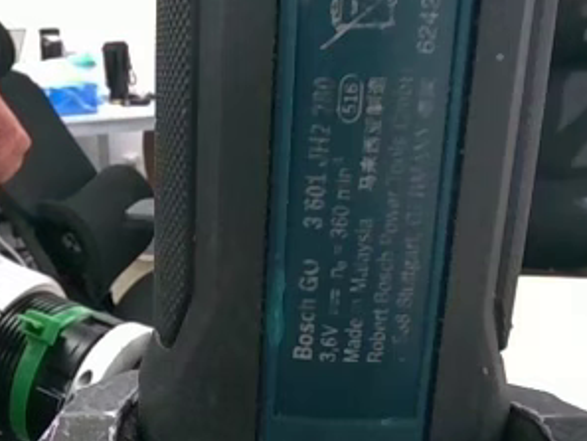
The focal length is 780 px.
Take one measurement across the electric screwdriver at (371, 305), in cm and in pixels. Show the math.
True size ≈ 3.1 cm
Opposite edges: (158, 297), (507, 311)
Size in pixels = √((507 − 158)² + (311 − 297)²) = 349 px
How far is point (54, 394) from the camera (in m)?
0.256
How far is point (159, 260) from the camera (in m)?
0.072
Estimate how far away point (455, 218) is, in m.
0.064
